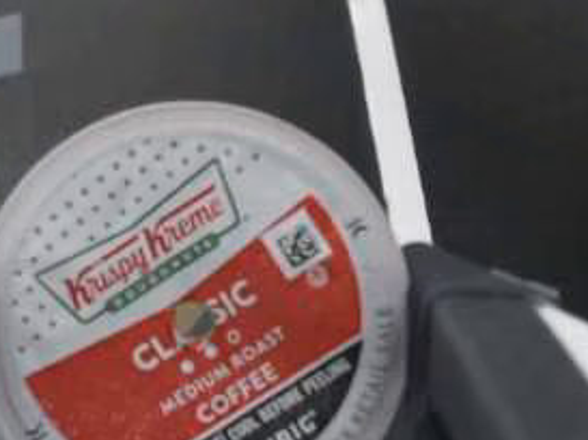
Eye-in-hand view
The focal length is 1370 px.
Order the spot at pixel (459, 175) and the spot at pixel (177, 186) by distance to the camera: which is closest? spot at pixel (177, 186)
Report the depth value at the spot at pixel (345, 227). Answer in centimetres. Just the number. 11.8
How long would a straight line from the spot at pixel (255, 382) to the spot at pixel (117, 24) be? Answer in centimetres. Just the number. 27.7
I'd like the distance from the camera to the spot at pixel (343, 361). Answer in centimetres. Just the number. 11.9
Am I right that the spot at pixel (518, 158) is closer to the camera than the spot at pixel (255, 382), or not? (Y/N) N
What's the length of the vector from the spot at pixel (177, 186) to the spot at pixel (343, 361)? Answer in centimetres. Just the number. 2.1
Determine whether the spot at pixel (117, 24) is located at a distance greater than 30 centimetres from the camera. (Y/N) Y
What's the straight distance from the spot at pixel (518, 158) over to the spot at pixel (345, 227)? Answer in centimetres. Just the number. 22.4
